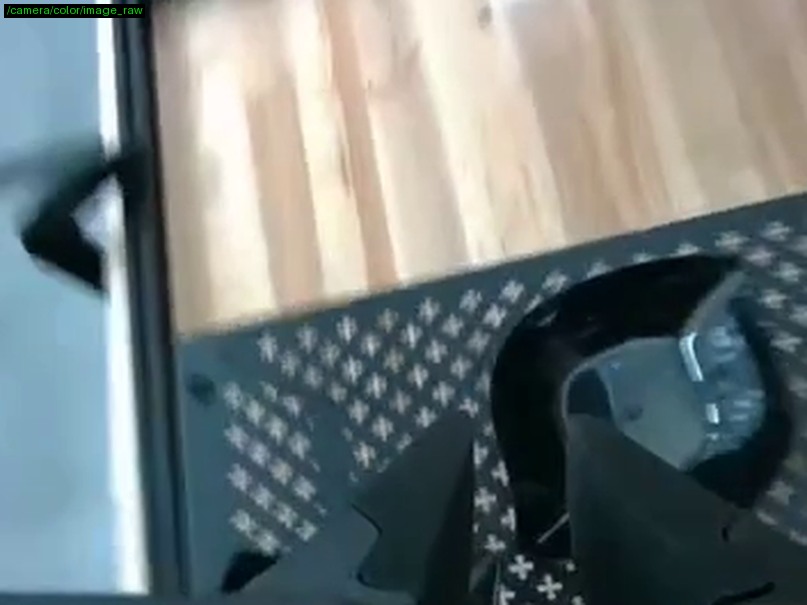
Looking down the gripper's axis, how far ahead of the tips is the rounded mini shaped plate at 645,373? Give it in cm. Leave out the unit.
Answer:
12.8
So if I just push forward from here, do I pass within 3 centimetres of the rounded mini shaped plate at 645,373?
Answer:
No.
